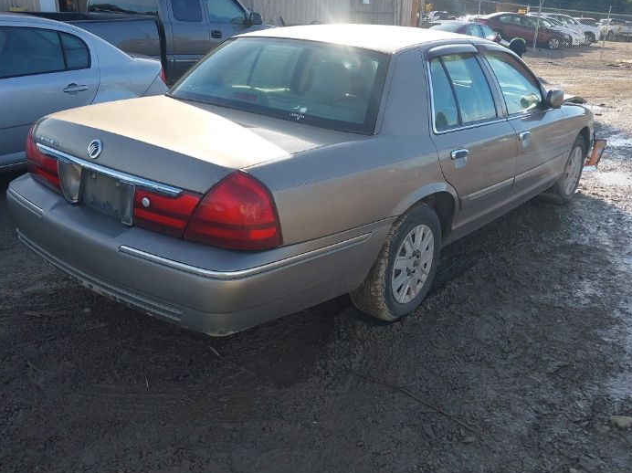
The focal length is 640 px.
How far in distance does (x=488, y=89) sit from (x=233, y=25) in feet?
23.3

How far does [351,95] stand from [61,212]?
64.0 inches

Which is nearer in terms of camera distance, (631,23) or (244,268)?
(244,268)

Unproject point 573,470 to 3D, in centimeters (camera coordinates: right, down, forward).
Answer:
(106, 96, 264)

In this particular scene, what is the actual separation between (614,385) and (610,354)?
1.07 ft

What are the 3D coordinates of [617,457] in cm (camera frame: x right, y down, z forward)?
(128, 94, 273)

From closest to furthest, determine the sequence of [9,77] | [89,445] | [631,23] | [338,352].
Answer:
[89,445]
[338,352]
[9,77]
[631,23]

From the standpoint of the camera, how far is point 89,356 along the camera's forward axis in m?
3.19

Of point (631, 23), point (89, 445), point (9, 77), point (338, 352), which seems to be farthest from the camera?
point (631, 23)

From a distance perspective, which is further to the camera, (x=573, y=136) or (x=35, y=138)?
(x=573, y=136)

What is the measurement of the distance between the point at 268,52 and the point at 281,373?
1.97 metres

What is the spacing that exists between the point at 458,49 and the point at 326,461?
2730mm

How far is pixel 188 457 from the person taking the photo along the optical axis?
2571mm

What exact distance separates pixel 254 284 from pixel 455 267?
229 centimetres

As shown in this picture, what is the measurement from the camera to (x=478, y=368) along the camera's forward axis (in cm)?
334

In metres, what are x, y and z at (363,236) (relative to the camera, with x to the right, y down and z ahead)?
(0.24, 0.00, 3.15)

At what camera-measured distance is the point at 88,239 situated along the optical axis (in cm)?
289

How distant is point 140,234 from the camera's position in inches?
110

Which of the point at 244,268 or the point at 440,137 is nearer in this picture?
the point at 244,268

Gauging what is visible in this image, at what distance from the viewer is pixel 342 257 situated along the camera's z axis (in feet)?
10.0

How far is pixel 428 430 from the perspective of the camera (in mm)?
2827

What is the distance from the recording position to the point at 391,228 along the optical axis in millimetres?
3373

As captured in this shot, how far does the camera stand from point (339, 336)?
3545mm
